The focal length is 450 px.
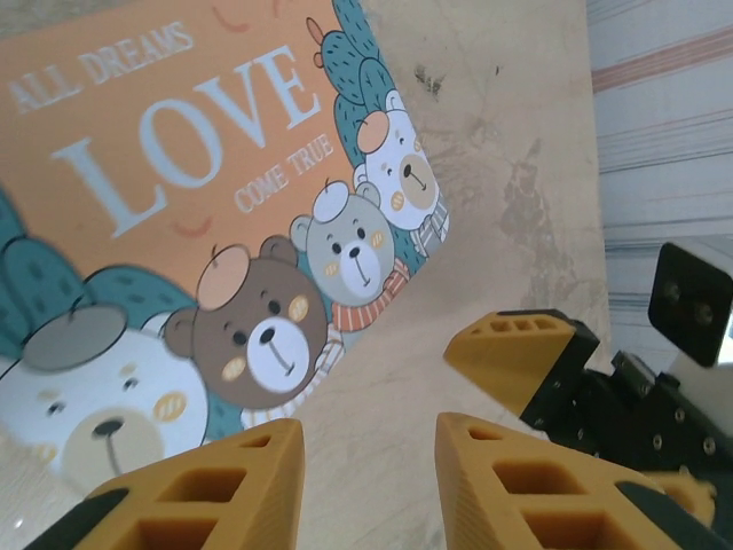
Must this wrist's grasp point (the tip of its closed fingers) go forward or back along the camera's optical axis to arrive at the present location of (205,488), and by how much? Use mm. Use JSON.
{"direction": "back", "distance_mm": 21}

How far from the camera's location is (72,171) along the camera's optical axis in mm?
110

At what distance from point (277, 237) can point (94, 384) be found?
0.222 ft

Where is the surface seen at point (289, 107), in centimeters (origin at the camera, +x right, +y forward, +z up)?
(-2.5, 15.3, 5.6)

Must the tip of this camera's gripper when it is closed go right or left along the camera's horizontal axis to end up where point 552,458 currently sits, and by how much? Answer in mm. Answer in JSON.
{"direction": "right", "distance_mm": 29}

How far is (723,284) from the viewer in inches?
6.20

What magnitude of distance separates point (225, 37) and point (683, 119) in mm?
588

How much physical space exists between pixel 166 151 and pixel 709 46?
0.623 m

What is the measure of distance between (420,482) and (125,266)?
26.6 centimetres

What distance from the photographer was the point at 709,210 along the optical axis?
1.727 ft

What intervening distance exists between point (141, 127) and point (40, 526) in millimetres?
153

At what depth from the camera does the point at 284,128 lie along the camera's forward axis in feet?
0.497

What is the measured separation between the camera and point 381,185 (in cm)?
18.3

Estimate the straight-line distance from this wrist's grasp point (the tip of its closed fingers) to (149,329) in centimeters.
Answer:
6.8

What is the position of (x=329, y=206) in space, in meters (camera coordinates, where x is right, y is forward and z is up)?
(-0.012, 0.165, 0.024)

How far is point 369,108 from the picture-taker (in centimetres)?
17.8

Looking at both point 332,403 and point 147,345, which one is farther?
point 332,403

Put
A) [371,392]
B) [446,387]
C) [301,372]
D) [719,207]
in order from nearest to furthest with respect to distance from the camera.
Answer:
[301,372] < [371,392] < [446,387] < [719,207]

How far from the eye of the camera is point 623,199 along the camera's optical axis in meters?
0.587

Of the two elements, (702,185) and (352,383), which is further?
(702,185)

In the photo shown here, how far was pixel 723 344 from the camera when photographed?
0.530 ft

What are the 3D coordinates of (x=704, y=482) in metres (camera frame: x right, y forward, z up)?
(0.123, 0.158, -0.075)

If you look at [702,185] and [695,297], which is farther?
[702,185]

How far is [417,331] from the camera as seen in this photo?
1.016 ft

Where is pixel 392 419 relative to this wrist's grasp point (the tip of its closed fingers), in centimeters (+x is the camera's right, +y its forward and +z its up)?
(1.9, 19.9, -6.3)

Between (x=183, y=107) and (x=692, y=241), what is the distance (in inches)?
7.72

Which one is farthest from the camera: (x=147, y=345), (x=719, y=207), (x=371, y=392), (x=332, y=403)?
(x=719, y=207)
